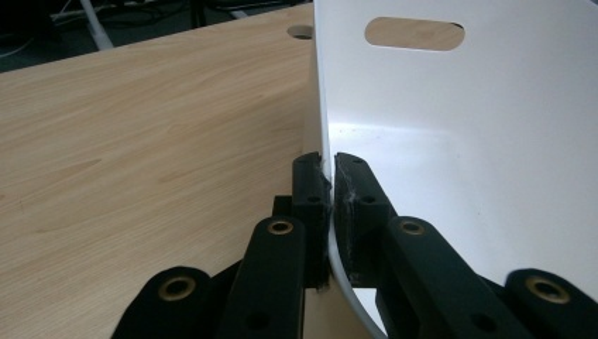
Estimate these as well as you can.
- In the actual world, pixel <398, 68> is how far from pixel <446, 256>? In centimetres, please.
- around 24.1 cm
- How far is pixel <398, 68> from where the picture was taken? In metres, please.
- around 0.270 m
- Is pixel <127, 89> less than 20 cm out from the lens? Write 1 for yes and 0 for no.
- 0
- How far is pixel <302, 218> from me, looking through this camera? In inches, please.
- around 3.1 in
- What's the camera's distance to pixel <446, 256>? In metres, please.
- around 0.062 m
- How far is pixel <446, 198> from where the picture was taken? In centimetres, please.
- around 25.9 cm
